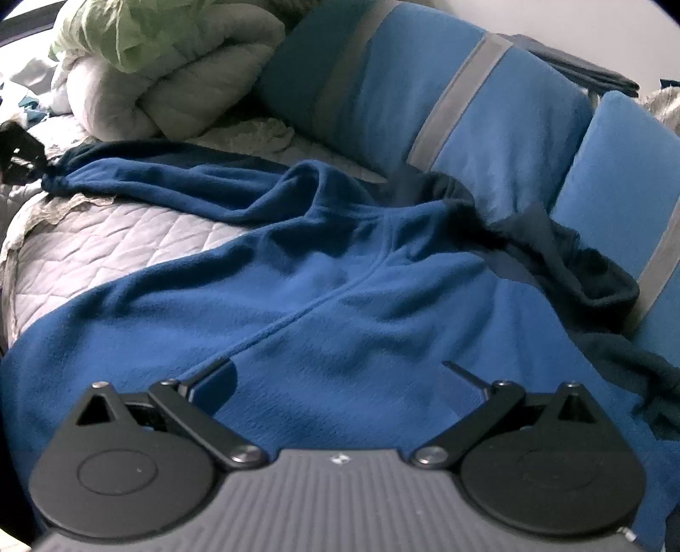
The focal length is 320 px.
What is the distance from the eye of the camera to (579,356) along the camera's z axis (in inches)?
9.37

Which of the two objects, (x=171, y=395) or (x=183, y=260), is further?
(x=183, y=260)

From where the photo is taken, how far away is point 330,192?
1.022 ft

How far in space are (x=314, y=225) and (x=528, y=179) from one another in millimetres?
304

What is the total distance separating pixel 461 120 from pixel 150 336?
45.4 centimetres

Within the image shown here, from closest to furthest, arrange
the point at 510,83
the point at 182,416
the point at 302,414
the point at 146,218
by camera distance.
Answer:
1. the point at 182,416
2. the point at 302,414
3. the point at 146,218
4. the point at 510,83

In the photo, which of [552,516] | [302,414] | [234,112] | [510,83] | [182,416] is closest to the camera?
[552,516]

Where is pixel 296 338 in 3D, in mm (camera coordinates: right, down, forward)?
(-30, 33, 208)

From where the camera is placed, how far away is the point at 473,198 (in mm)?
374

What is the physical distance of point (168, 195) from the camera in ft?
1.036

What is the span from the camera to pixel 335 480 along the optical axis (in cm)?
4.9

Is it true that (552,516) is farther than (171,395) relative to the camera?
No

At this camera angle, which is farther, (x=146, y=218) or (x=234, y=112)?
(x=234, y=112)

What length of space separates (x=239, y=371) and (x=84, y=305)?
131 millimetres

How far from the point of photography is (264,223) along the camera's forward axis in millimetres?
322

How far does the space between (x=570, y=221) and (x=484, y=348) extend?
0.846 ft

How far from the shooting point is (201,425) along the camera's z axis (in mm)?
67

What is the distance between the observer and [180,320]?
20.1 centimetres

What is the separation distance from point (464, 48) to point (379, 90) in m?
0.158

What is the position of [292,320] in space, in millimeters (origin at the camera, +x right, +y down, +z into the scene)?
(-34, 22, 217)

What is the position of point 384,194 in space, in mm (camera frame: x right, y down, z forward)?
(59, -130, 419)

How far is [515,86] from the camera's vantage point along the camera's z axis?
33.7cm

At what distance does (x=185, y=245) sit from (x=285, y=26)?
548 mm
